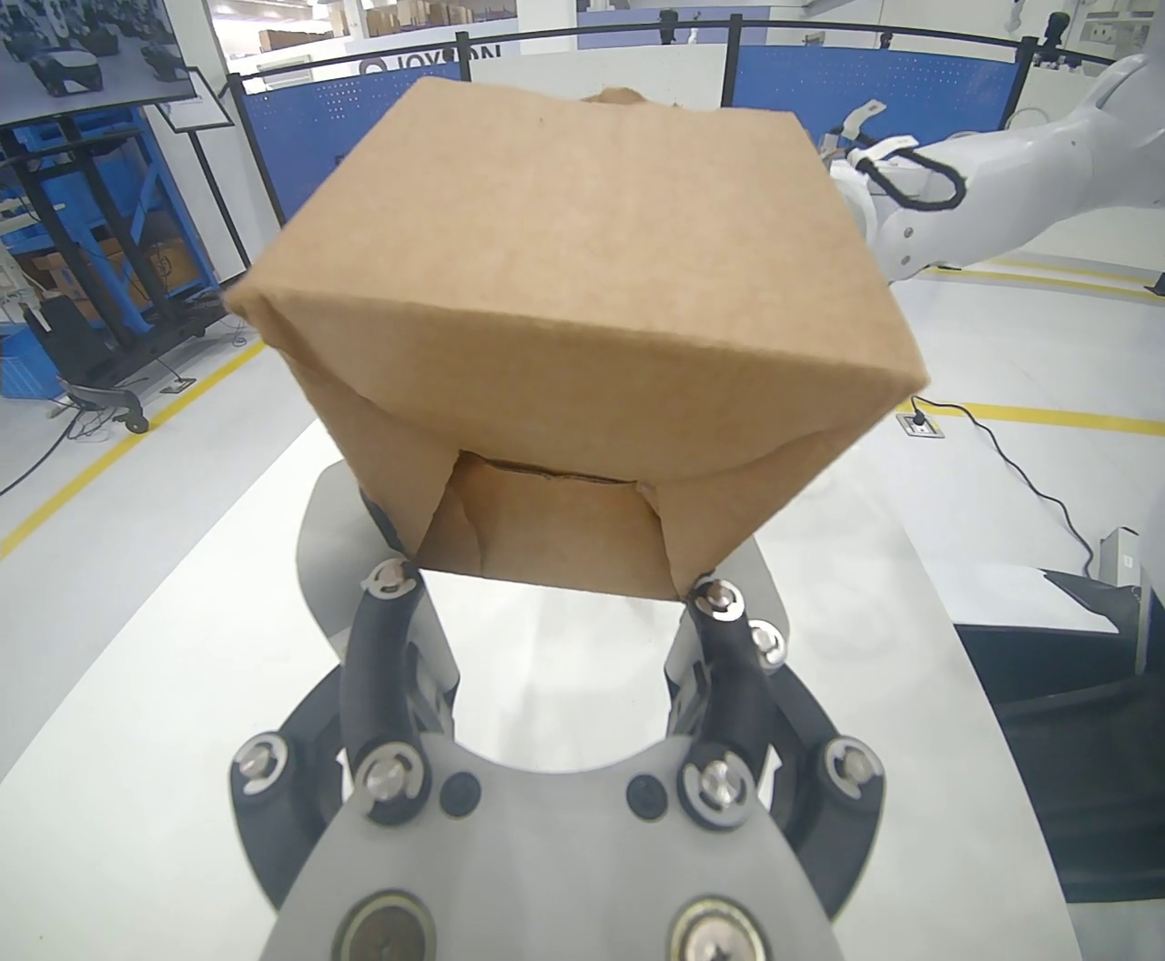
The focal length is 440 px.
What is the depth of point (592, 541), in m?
0.108
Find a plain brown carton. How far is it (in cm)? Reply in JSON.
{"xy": [580, 341], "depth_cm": 4.8}
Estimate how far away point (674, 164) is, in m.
0.066
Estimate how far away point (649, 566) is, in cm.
10.8
